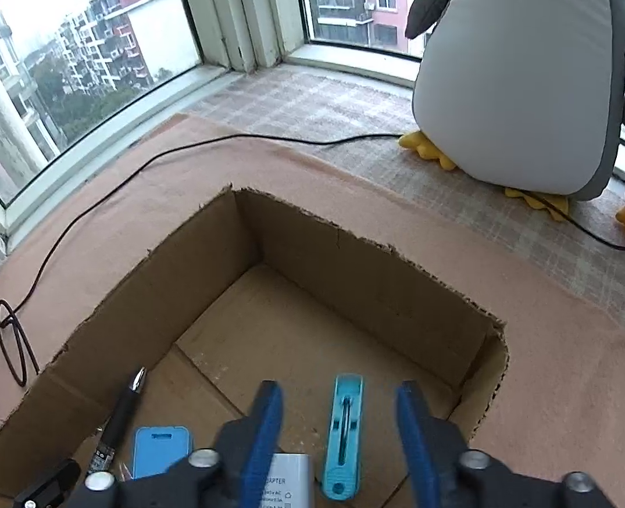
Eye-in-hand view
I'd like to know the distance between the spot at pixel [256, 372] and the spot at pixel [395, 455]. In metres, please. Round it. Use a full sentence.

The straight-line distance between the spot at pixel [256, 372] and the spot at pixel [395, 455] is 0.09 m.

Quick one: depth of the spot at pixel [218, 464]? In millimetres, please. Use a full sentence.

From where the picture was taken, the spot at pixel [218, 464] is about 71 mm away.

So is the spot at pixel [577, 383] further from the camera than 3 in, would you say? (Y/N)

Y

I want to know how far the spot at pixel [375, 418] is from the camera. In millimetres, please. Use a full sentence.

In this image, the depth of the spot at pixel [375, 418] is roughly 162 mm.

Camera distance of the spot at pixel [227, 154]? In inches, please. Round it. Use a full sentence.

Measured from the camera, the spot at pixel [227, 154] is 13 in away.

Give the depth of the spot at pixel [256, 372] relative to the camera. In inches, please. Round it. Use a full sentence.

From the lens, the spot at pixel [256, 372] is about 7 in away.

